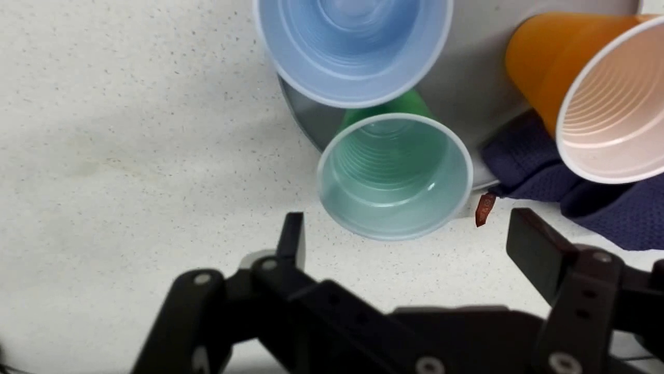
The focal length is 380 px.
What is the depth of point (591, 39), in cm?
19.5
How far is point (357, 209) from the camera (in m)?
0.262
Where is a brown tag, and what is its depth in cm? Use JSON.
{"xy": [485, 209], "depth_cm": 35.3}
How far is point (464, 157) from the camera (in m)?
0.213
